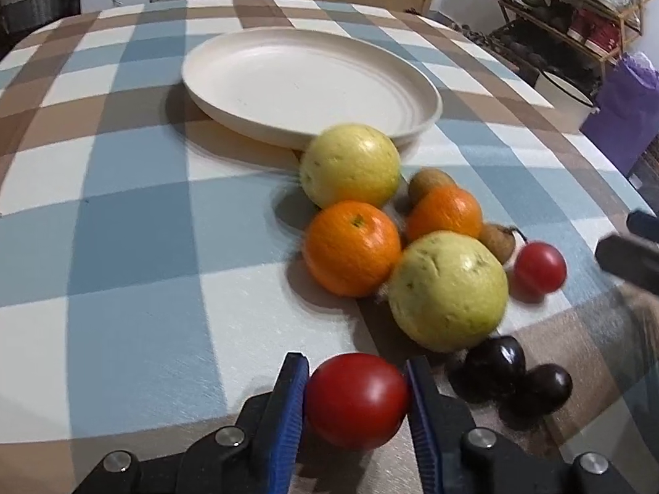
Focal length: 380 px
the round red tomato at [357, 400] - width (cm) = 3.1
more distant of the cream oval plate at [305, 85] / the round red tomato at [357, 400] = cream oval plate
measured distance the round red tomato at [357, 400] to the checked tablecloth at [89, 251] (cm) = 14.4
